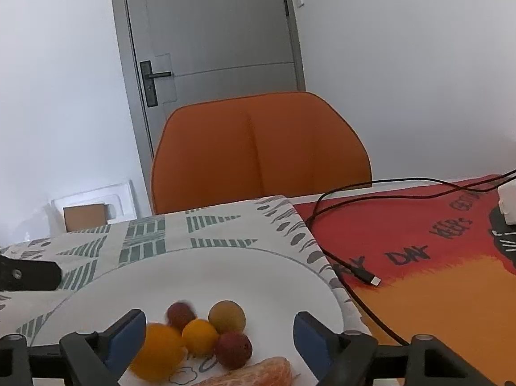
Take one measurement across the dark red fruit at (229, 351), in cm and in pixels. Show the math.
Physical size ~ 2.3 cm
Endpoints: (216, 356), (251, 344)
Size in pixels = sqrt((251 - 216)**2 + (356 - 344)**2) = 37 px
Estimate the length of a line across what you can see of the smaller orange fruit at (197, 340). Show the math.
Physical size ~ 2.5 cm
Endpoints: (193, 356), (204, 320)
Size in pixels = sqrt((204 - 193)**2 + (356 - 320)**2) = 38 px
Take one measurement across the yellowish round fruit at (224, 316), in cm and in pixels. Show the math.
Physical size ~ 2.6 cm
Endpoints: (207, 318), (245, 315)
Size in pixels = sqrt((245 - 207)**2 + (318 - 315)**2) = 38 px
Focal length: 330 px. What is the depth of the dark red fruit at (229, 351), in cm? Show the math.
Depth = focal length * physical size / size in pixels = 330 * 2.3 / 37 = 20.5 cm
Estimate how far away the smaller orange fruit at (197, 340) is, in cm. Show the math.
Depth = focal length * physical size / size in pixels = 330 * 2.5 / 38 = 21.7 cm
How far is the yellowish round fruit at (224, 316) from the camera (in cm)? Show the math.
Depth = focal length * physical size / size in pixels = 330 * 2.6 / 38 = 22.6 cm
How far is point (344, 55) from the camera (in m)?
1.084
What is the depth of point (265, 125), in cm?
74.3
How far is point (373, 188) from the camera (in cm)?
50.9
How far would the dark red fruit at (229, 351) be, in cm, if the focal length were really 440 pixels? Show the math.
Depth = focal length * physical size / size in pixels = 440 * 2.3 / 37 = 27.4 cm
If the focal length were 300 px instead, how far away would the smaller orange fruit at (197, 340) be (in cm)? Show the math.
Depth = focal length * physical size / size in pixels = 300 * 2.5 / 38 = 19.7 cm
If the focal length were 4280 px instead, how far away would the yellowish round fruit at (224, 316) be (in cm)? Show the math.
Depth = focal length * physical size / size in pixels = 4280 * 2.6 / 38 = 292.8 cm
